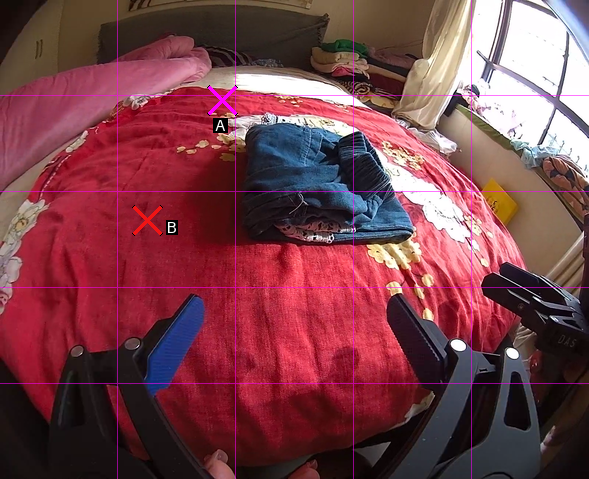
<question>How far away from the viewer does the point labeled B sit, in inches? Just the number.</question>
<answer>7.5</answer>
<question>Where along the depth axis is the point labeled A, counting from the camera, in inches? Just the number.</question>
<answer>18.7</answer>
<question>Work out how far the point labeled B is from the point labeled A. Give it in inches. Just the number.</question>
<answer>17.0</answer>
